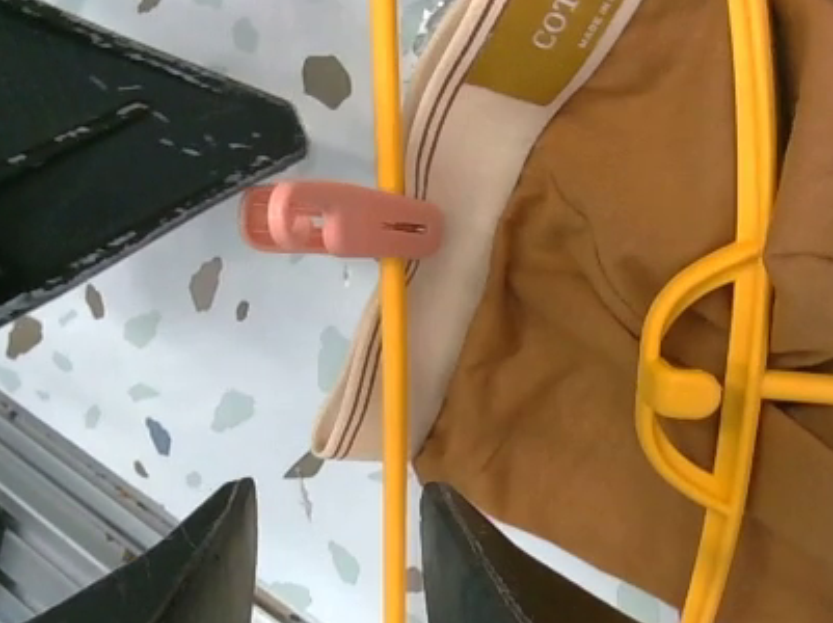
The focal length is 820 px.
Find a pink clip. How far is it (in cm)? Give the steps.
Location: (293, 214)
Endpoints: (338, 256), (343, 184)
Size in the image = √((343 − 338)² + (256 − 184)²) = 72 px
True size ≈ 1.5 cm
Depth = focal length × true size ÷ size in the image = 820 × 1.5 ÷ 72 = 17.1 cm
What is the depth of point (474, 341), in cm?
22.7
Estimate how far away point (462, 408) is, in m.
0.234
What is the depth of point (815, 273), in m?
0.159
